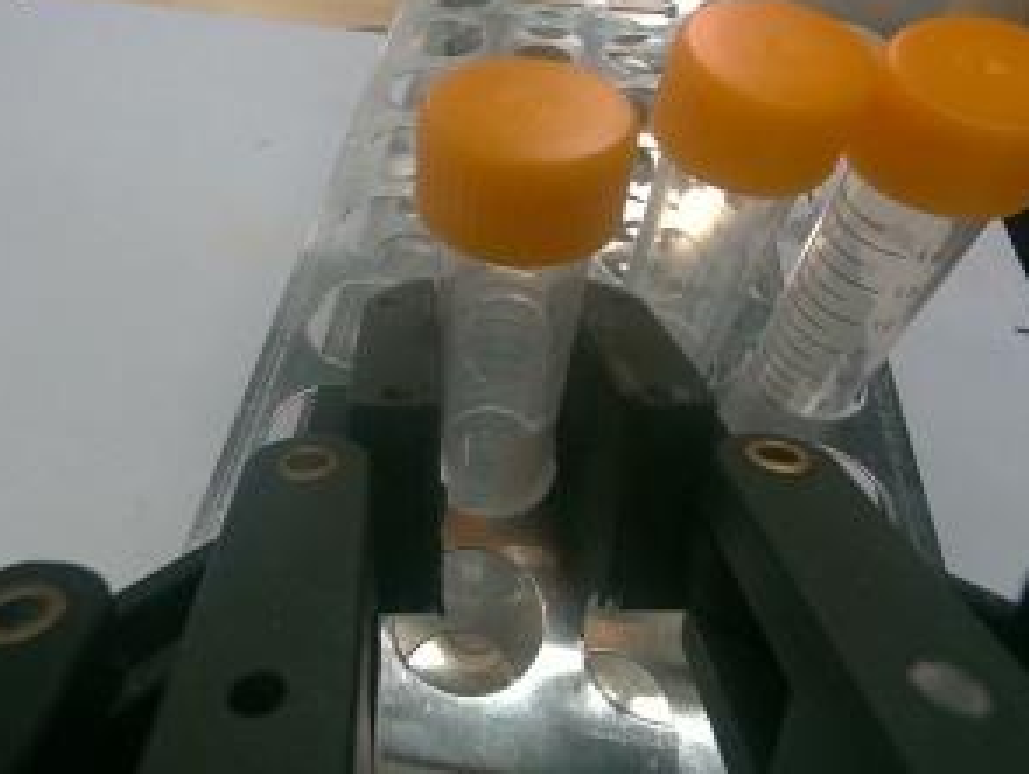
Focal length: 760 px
If the photo were rotated 90 degrees clockwise, would the matt orange cap @ column 771, row 68 appear above or below the orange-capped tube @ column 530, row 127?
below
In a horizontally flipped copy of this image, which side of the matt orange cap @ column 771, row 68 would the orange-capped tube be on, right or left?
right
